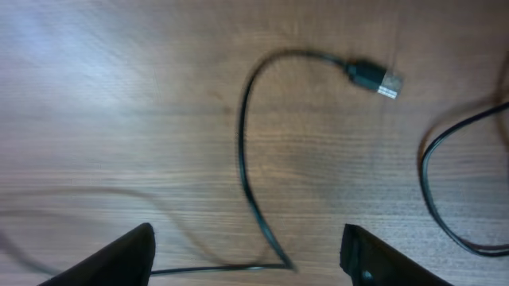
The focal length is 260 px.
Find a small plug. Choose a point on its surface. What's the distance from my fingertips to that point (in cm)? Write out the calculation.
Where the fingertips would meet: at (251, 237), depth ≈ 9.5 cm
Small plug: at (370, 75), depth ≈ 15.6 cm
Ahead = object depth − fingertip depth = 15.6 − 9.5 = 6.1 cm
Right of the fingertips ≈ 7.2 cm
Down from the fingertips ≈ -7.5 cm
Total distance = √(ahead² + right² + down²) = √(6.1² + 7.2² + (-7.5)²) = 12.1 cm
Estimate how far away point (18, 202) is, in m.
0.204
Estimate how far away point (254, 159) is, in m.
0.180
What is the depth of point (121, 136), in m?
0.182
